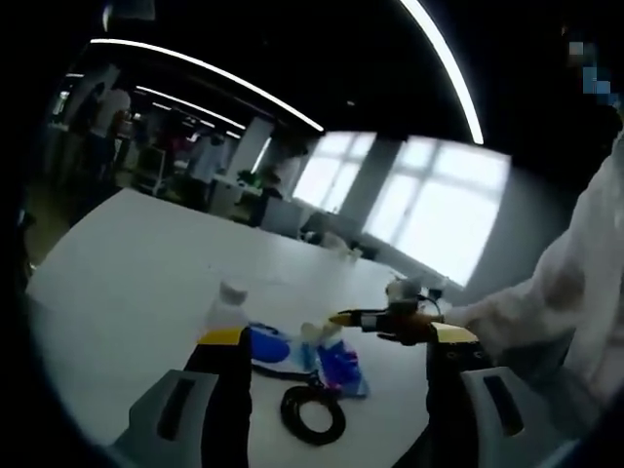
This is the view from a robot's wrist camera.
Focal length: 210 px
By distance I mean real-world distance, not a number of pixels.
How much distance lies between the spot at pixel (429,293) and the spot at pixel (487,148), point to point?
distance from the spot at pixel (429,293) to the spot at pixel (487,148) is roughly 2.16 meters
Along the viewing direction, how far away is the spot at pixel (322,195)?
From the viewpoint of this photo, the spot at pixel (322,195) is 4.03 meters away.
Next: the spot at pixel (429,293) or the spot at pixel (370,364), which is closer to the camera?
Of the two, the spot at pixel (429,293) and the spot at pixel (370,364), the one nearest the camera is the spot at pixel (370,364).
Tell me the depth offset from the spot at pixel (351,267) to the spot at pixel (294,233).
In this image, the spot at pixel (294,233) is behind the spot at pixel (351,267) by roughly 1.08 meters.
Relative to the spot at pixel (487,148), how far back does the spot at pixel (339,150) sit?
The distance from the camera to the spot at pixel (339,150) exceeds that to the spot at pixel (487,148) by 2.02 meters.
